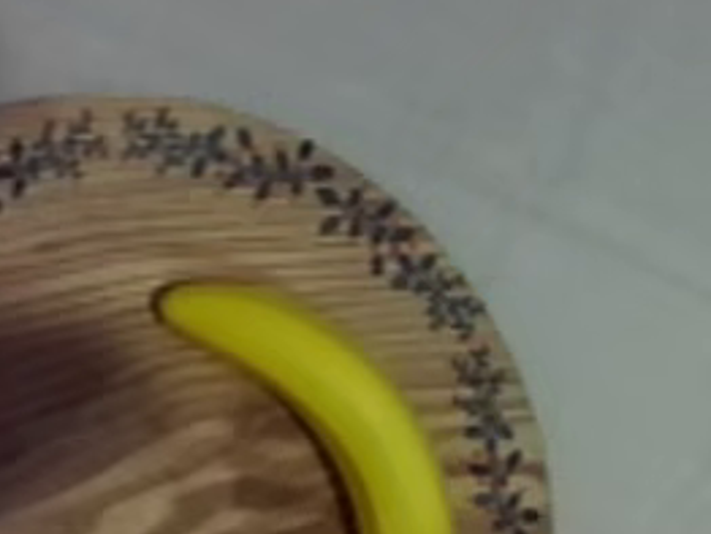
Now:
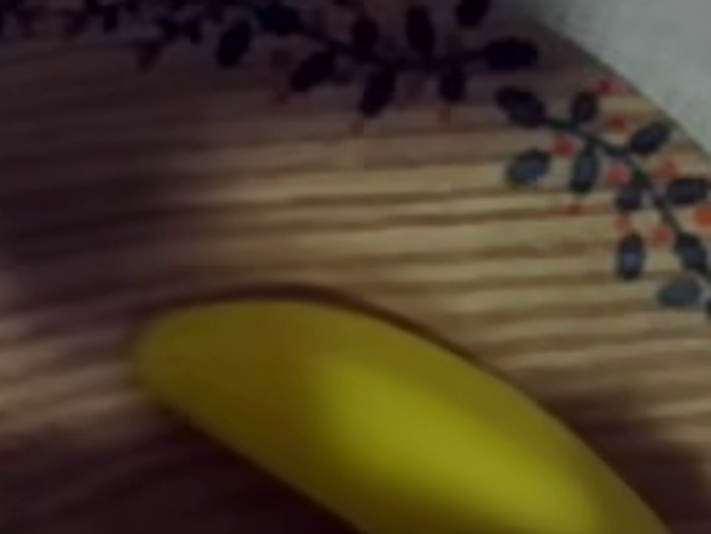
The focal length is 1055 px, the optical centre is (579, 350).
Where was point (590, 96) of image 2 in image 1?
[358, 191]
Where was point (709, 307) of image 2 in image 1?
[415, 288]
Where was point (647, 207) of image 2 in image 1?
[384, 242]
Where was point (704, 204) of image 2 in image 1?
[411, 240]
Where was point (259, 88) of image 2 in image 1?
[210, 187]
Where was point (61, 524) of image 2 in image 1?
[115, 391]
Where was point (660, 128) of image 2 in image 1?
[391, 205]
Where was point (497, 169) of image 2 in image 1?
[316, 225]
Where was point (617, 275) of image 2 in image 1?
[371, 273]
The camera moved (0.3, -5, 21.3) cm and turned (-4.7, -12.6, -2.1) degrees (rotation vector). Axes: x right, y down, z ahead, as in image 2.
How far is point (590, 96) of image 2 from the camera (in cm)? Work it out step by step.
Same point in image 1: (358, 191)
Lens distortion: small
Corrected for the turn = (358, 191) rotated by (4.7, 12.6, 2.1) degrees = (599, 101)
Shift in x = 599 - 590 = 9 px, too small to triangulate
Depth by eye ≈ 18.2 cm
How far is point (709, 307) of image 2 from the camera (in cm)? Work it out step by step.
Same point in image 1: (415, 288)
Lens distortion: small
Corrected for the turn = (415, 288) rotated by (4.7, 12.6, 2.1) degrees = (652, 200)
Shift in y = 200 - 307 = -107 px
Pixels from centre = 200 - 350 = -150 px
Depth = (focal length * move down - pixels from centre * move ahead) / shift = (1055 * (-5) - (-150) * 21.3) / (-107) = (-5275 - (-3195)) / (-107) = -2080 / (-107) = 19.4 cm
